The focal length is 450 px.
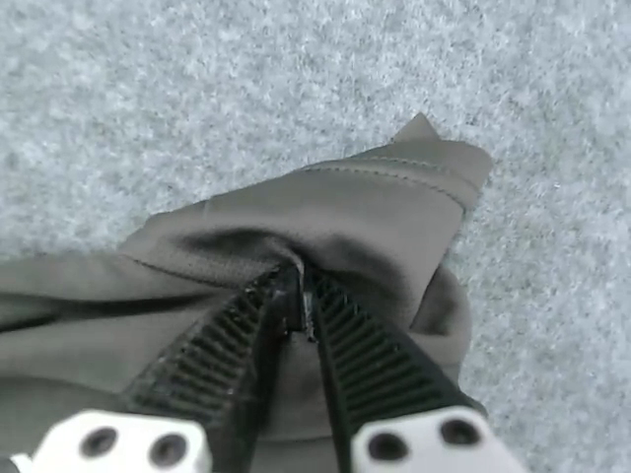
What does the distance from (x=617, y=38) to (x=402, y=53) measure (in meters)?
0.082

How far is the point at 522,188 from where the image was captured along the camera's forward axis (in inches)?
5.97

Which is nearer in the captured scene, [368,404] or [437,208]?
[368,404]

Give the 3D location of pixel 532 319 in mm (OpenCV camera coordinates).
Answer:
(77, 31, 156)

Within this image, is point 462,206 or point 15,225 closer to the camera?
point 15,225

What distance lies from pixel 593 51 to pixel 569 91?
0.056 ft

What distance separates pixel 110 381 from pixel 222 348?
0.163ft

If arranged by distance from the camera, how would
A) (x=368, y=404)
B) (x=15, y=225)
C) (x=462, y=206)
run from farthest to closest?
(x=462, y=206), (x=15, y=225), (x=368, y=404)

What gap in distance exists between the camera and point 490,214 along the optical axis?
14.9 centimetres

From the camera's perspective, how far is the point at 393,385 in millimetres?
84

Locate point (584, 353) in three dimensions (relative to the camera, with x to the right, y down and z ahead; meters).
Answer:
(0.099, 0.044, 0.162)

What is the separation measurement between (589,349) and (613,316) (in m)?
0.015

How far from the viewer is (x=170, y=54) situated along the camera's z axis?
0.126 meters

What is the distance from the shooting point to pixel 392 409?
3.12 inches

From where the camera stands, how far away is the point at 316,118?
13.6 centimetres

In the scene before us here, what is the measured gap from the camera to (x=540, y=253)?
0.510ft

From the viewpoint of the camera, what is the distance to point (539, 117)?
15.1cm

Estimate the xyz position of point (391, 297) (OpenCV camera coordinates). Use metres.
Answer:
(0.024, 0.020, 0.134)

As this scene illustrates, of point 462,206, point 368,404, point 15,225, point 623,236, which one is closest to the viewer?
point 368,404

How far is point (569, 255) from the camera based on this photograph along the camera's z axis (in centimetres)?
15.8

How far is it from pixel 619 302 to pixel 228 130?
0.498 ft

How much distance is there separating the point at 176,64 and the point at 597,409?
0.187 m

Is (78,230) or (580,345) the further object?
(580,345)
